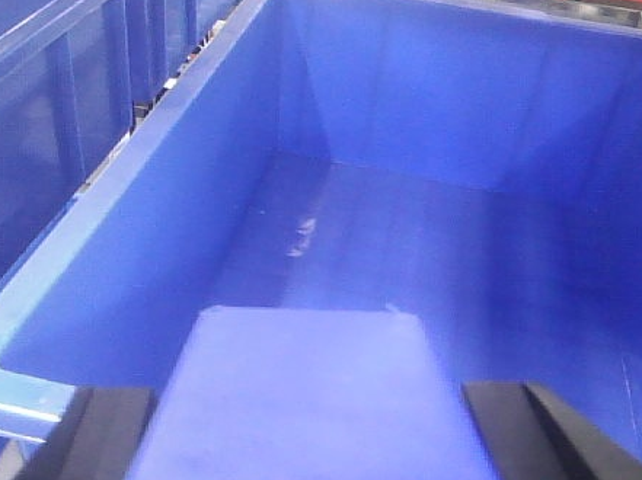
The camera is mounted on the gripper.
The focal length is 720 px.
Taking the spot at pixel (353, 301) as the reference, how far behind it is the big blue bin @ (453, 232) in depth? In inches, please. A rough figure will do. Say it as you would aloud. three inches
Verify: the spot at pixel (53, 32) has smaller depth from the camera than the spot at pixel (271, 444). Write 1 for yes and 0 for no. 0
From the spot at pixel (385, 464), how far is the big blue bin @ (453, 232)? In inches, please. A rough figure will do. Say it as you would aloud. twenty-two inches
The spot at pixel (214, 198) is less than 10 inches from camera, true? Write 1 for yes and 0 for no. 0
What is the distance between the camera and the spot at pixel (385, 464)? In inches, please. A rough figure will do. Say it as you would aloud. three inches
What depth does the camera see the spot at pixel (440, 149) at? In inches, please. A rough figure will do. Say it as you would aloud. twenty-seven inches
